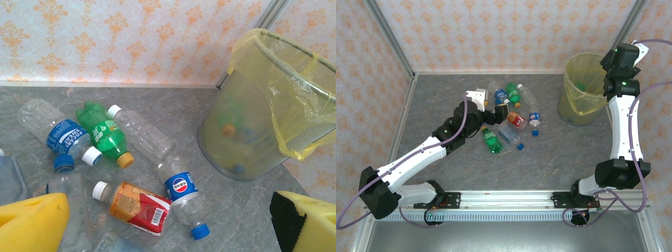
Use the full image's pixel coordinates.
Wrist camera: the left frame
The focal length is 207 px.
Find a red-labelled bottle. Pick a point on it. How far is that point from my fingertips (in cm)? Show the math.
Where the fingertips would meet: pixel (168, 202), depth ≈ 9.4 cm
Red-labelled bottle: pixel (139, 207), depth ≈ 31.8 cm
Forward = object depth - fingertip depth = 31.8 - 9.4 = 22.4 cm
Right of the fingertips ≈ -4.1 cm
Down from the fingertips ≈ 9.1 cm
Straight-line distance = sqrt(forward^2 + right^2 + down^2) = sqrt(22.4^2 + (-4.1)^2 + 9.1^2) = 24.5 cm
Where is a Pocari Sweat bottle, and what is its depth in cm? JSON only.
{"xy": [65, 137], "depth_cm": 35.2}
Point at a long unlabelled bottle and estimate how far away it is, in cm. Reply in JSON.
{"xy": [142, 135], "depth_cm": 43.3}
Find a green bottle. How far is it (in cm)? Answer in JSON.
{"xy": [105, 137], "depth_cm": 39.1}
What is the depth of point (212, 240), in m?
0.386
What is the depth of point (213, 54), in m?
0.735
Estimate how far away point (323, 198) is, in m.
0.614
